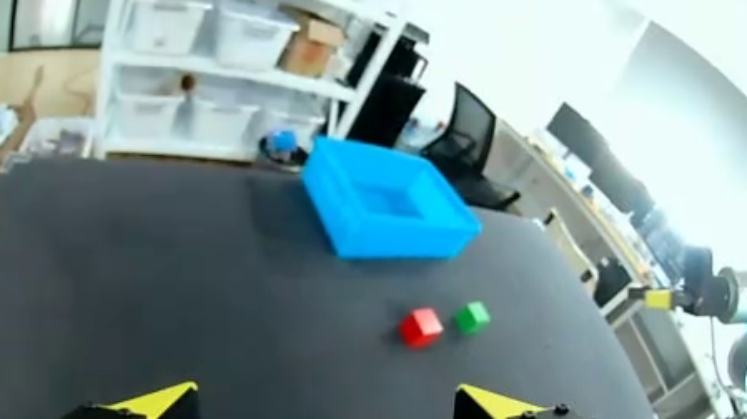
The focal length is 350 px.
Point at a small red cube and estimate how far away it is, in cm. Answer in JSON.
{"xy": [420, 328], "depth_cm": 36.0}
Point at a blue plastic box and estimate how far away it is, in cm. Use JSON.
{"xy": [383, 202], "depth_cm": 55.3}
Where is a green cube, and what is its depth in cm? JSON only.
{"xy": [471, 318], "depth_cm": 41.5}
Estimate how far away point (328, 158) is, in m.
0.435
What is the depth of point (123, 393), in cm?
21.2
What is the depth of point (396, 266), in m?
0.458
